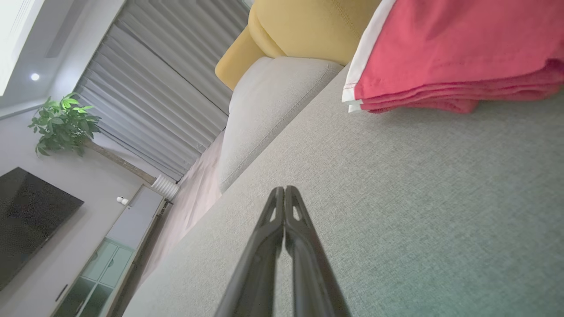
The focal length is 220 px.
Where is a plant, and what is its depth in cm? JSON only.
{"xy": [61, 123], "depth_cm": 271.3}
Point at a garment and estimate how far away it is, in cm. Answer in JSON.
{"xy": [458, 57], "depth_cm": 13.8}
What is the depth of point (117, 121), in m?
3.498
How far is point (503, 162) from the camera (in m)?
0.131
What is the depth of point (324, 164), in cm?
25.2
